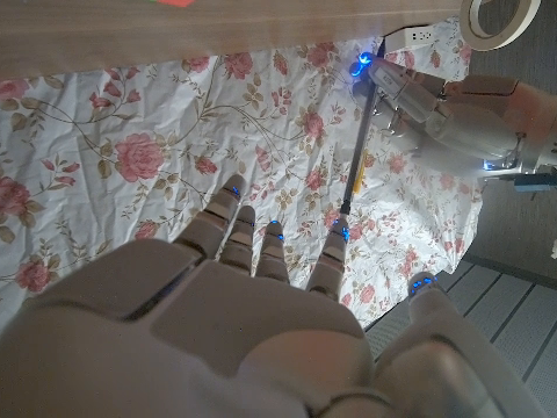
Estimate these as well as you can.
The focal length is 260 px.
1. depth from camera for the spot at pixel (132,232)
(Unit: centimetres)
The camera is 52.9 centimetres from the spot at pixel (132,232).
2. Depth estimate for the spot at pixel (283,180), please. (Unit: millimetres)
Close to 643 millimetres.
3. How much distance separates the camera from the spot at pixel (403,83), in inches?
It's about 7.7 inches away.
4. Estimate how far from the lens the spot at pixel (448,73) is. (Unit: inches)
Around 33.5 inches.
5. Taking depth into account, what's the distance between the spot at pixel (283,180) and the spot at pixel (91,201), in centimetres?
37.8 centimetres
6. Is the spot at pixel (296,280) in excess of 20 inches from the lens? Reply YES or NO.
YES
